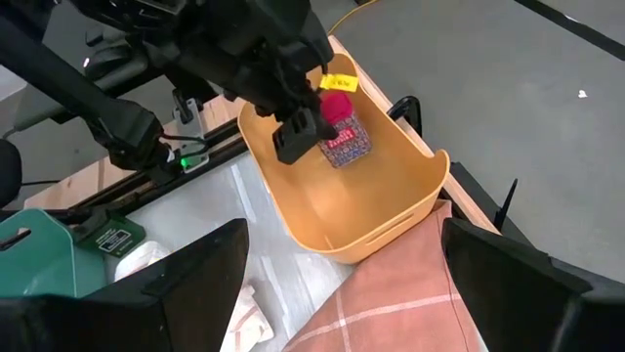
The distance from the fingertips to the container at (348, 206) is 35.3 cm.
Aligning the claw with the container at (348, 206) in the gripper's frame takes 3.3 cm to the right and 14.7 cm down.
